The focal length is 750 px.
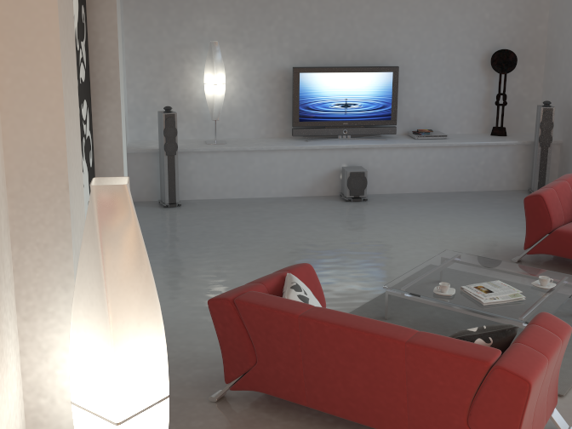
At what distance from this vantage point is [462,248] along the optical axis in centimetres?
745

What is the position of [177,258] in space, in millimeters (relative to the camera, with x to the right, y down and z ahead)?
(-1019, 410, 7087)

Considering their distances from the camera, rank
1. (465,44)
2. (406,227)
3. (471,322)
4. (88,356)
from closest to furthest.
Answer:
(88,356) < (471,322) < (406,227) < (465,44)

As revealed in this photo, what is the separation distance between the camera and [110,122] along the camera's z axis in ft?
17.1

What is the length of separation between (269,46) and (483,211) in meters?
3.32

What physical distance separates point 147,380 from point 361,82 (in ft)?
24.9

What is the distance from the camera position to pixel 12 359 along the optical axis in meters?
2.50

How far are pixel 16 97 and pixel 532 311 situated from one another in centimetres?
390

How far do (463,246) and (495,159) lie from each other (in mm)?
2570

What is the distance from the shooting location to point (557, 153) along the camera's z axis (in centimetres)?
979

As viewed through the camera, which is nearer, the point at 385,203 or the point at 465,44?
the point at 385,203

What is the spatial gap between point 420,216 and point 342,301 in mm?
2770

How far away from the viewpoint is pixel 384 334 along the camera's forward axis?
12.2 ft

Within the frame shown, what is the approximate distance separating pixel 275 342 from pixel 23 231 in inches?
75.0

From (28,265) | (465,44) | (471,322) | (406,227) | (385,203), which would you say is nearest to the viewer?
(28,265)

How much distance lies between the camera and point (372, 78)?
953cm

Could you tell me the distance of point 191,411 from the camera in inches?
175

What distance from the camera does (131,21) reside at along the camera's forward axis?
9129 mm

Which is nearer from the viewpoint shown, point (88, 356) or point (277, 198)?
point (88, 356)

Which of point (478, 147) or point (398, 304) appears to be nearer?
point (398, 304)

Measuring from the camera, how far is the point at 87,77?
493cm

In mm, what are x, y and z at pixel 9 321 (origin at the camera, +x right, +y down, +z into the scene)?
(-905, 350, 2472)

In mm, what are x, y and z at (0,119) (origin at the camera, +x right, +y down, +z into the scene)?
(-916, -304, 2395)
